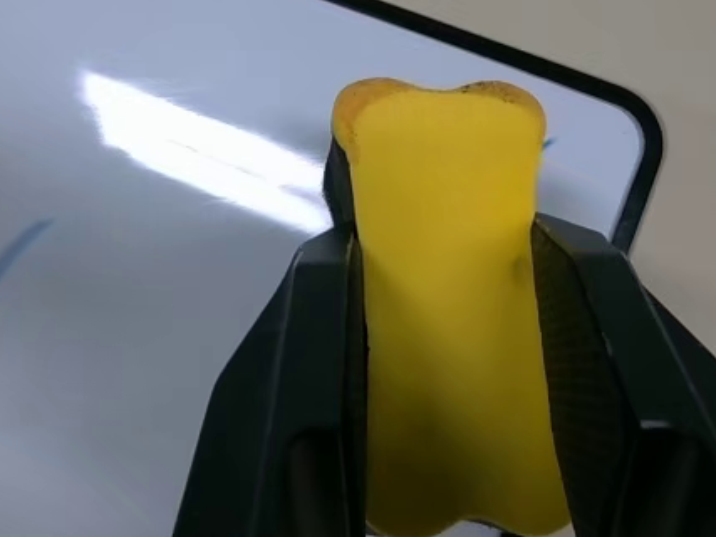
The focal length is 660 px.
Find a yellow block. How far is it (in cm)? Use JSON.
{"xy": [448, 334], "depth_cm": 9.2}
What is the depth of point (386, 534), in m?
0.085
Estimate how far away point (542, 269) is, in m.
0.093
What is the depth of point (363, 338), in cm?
8.3
